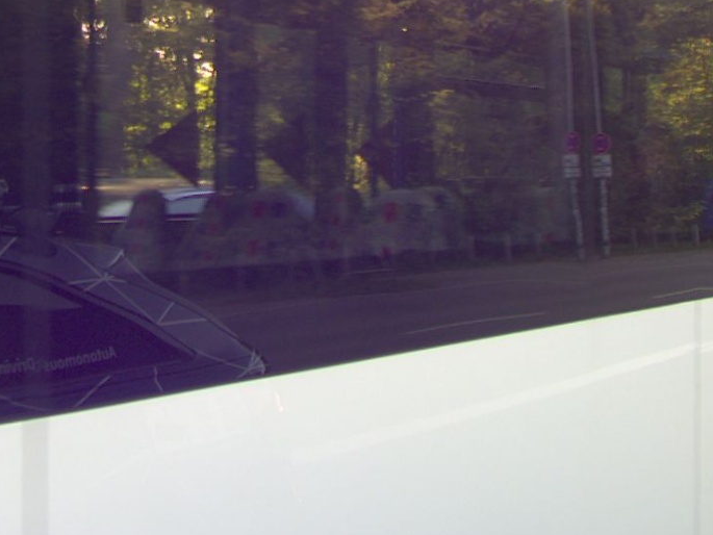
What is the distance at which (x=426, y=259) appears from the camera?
137 inches

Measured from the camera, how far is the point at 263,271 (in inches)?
160

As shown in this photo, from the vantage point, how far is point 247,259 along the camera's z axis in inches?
163

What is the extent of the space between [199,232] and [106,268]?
4.06 ft

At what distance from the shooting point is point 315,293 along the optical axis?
477cm

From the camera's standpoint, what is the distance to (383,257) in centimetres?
577

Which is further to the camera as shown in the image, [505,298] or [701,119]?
[701,119]

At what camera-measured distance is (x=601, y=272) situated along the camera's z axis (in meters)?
6.14

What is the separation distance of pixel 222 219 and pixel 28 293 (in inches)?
33.2

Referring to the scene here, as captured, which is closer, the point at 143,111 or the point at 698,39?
the point at 143,111

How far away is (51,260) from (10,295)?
0.25m

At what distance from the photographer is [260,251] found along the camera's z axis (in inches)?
161

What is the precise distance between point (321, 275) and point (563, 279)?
1928 millimetres

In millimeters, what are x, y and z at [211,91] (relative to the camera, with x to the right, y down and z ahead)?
(-225, -264, 1578)

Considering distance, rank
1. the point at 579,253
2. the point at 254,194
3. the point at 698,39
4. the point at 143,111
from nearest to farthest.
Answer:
the point at 143,111
the point at 254,194
the point at 579,253
the point at 698,39

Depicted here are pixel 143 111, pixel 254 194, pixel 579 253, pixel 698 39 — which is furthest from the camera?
pixel 698 39

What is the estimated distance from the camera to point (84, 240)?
375 cm

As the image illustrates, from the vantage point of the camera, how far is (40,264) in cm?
389

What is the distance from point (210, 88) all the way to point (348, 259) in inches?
123

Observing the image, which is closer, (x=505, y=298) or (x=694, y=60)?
(x=505, y=298)

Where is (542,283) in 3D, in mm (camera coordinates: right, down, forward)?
(1060, 76, 6297)

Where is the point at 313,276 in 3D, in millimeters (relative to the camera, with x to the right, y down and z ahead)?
(-206, 35, 4792)

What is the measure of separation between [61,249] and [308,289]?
1339 millimetres
